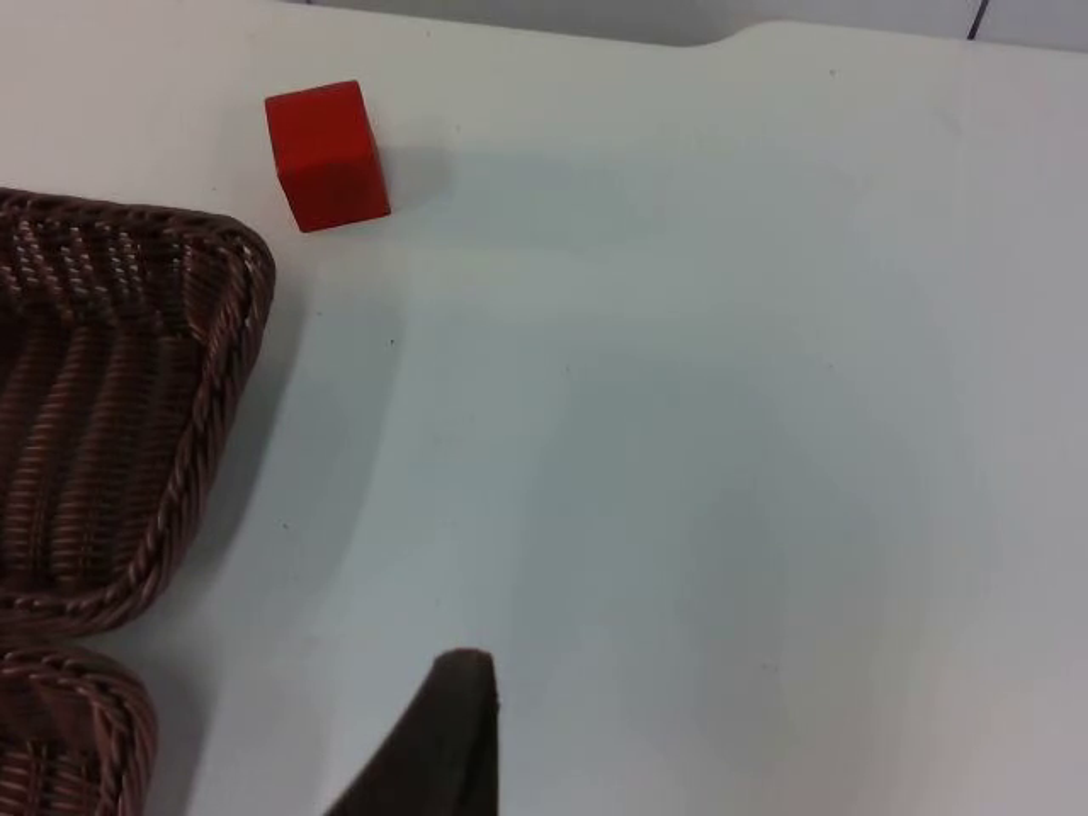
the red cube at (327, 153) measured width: 2.0 in.
